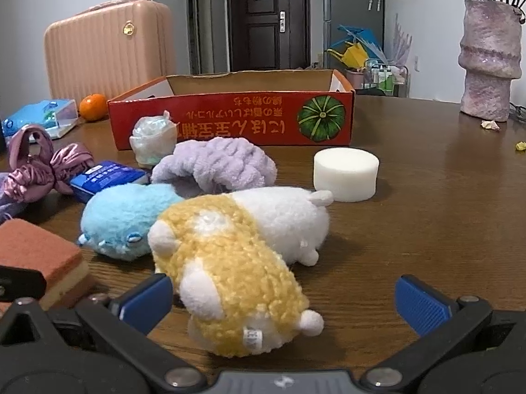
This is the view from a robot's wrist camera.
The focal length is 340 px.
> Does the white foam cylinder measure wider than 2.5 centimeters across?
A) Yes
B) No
A) Yes
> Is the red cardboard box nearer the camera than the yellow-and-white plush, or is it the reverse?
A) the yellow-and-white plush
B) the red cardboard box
A) the yellow-and-white plush
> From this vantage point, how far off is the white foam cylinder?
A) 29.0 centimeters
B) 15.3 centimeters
A) 29.0 centimeters
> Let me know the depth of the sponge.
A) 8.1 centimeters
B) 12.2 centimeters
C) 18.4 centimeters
C) 18.4 centimeters
